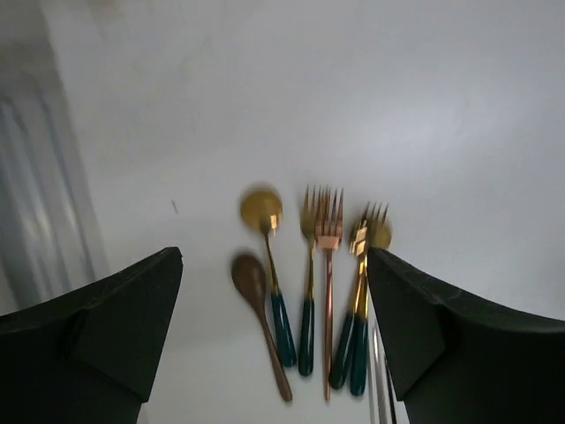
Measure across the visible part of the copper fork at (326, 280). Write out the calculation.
Physical size ≈ 18.7 cm
Edges: (324, 373), (329, 189)
Apparent size = √((329 − 324)² + (373 − 189)²) = 184 px
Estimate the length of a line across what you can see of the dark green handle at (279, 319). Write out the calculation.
Physical size ≈ 7.6 cm
Edges: (274, 293), (289, 367)
Apparent size = √((289 − 274)² + (367 − 293)²) = 76 px
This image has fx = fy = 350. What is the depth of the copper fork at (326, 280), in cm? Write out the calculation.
Depth = focal length × physical size / apparent size = 350 × 18.7 / 184 = 35.6 cm
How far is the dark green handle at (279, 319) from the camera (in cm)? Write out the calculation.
Depth = focal length × physical size / apparent size = 350 × 7.6 / 76 = 35.0 cm
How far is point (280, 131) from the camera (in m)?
0.33
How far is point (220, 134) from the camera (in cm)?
33.1
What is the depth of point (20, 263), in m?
0.36
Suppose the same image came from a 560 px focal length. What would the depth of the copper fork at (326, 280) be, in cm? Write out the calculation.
Depth = focal length × physical size / apparent size = 560 × 18.7 / 184 = 56.9 cm
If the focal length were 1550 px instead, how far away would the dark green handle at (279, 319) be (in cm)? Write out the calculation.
Depth = focal length × physical size / apparent size = 1550 × 7.6 / 76 = 155.0 cm
